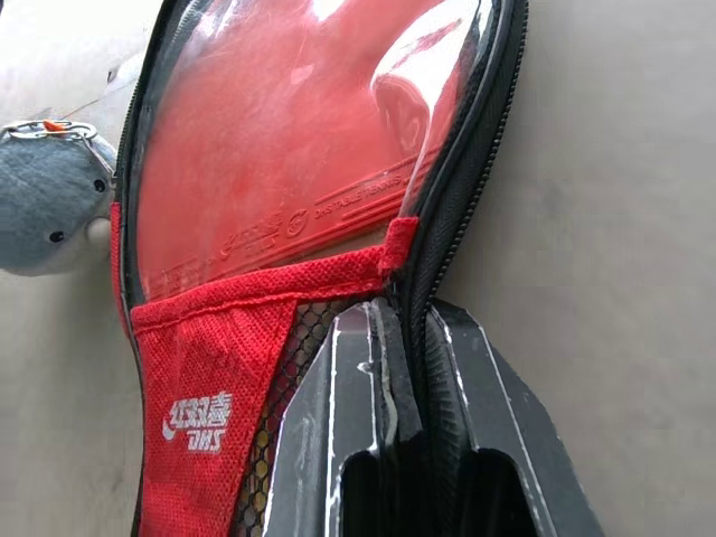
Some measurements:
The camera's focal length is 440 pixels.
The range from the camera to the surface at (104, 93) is 10.0 in.
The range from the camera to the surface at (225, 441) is 4.1 in.
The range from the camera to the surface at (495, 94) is 3.6 in.
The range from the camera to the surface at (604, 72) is 3.9 in.
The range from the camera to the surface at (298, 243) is 4.4 in.
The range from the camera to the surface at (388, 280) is 3.4 in.
